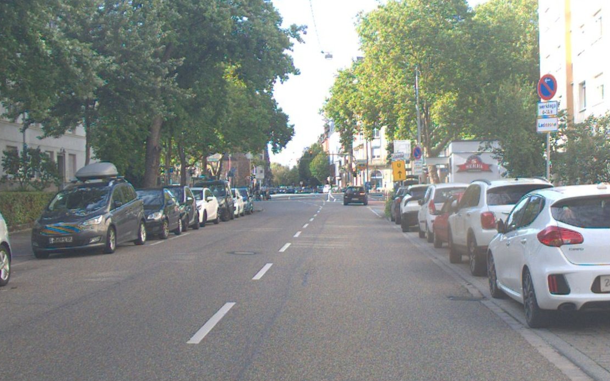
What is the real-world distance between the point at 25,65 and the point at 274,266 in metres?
13.0

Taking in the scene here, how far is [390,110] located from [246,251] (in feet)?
182

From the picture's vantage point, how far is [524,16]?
7851cm

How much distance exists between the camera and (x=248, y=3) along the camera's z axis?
4706cm

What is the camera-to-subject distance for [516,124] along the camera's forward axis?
41.6 metres

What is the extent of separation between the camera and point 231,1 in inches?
1750

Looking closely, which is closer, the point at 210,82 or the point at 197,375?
the point at 197,375

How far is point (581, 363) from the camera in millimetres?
7703

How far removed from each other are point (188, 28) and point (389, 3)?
36920 mm

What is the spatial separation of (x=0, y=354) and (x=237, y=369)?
83.8 inches

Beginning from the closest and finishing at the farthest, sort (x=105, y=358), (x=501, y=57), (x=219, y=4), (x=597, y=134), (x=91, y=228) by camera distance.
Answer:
1. (x=105, y=358)
2. (x=91, y=228)
3. (x=597, y=134)
4. (x=219, y=4)
5. (x=501, y=57)

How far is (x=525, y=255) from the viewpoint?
9006 mm

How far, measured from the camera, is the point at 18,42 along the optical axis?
24149 millimetres

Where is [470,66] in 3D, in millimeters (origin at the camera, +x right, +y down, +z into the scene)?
(13941, -9958, 73901)

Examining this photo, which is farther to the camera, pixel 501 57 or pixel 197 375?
pixel 501 57

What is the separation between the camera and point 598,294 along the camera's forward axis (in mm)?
8904

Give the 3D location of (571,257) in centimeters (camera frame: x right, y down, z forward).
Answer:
(273, 65, 897)

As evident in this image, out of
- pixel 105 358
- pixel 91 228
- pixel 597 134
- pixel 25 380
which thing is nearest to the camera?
pixel 25 380

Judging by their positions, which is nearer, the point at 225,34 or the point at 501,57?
the point at 225,34

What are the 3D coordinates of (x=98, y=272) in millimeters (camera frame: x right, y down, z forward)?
(-3543, 1350, 15541)

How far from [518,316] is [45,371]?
18.1 feet

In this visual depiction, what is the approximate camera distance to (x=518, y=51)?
77.4 m

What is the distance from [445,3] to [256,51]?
3638 cm
